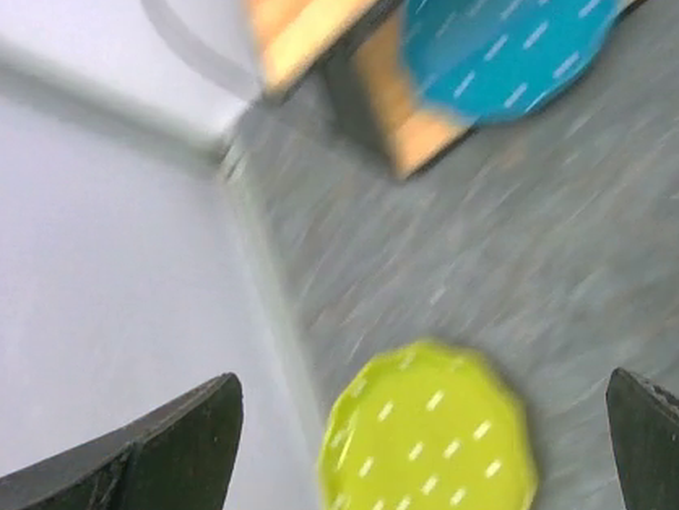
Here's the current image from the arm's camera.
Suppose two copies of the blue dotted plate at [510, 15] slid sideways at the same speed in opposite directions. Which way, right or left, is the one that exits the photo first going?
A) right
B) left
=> A) right
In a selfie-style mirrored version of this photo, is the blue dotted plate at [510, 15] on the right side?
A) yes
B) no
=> B) no
